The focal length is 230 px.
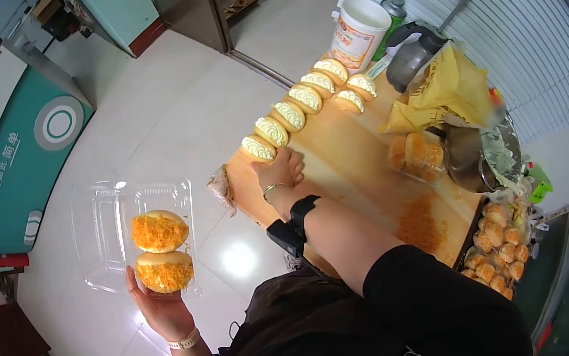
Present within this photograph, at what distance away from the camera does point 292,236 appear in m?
0.355

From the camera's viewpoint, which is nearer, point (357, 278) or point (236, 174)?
point (357, 278)

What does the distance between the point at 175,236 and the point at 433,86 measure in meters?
0.559

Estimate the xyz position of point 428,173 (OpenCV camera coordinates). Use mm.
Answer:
(398, -12, 536)

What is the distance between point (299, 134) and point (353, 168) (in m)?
0.167

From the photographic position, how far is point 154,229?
0.910ft

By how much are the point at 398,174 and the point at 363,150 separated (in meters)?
0.122

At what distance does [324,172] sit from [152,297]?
472mm

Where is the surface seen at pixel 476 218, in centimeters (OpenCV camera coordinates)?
(63.5, 12.9, 53.4)

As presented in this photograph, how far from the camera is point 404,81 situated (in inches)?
21.75

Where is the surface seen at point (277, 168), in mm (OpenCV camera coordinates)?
(-14, -20, 494)

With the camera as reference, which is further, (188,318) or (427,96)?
(427,96)

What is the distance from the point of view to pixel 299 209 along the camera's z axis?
1.210 ft

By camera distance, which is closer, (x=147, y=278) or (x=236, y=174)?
(x=147, y=278)

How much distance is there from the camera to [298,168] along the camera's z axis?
1.741 ft

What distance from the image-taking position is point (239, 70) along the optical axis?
4.603ft

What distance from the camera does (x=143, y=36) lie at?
136.9cm

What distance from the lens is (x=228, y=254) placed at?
48.43 inches

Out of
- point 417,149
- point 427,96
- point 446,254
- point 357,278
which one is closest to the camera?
point 357,278

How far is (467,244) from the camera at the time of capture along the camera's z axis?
1.723 feet

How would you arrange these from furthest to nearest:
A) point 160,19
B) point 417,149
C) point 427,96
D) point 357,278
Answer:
1. point 160,19
2. point 417,149
3. point 427,96
4. point 357,278

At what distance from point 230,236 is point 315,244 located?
1.012m

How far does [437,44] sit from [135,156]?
1587mm
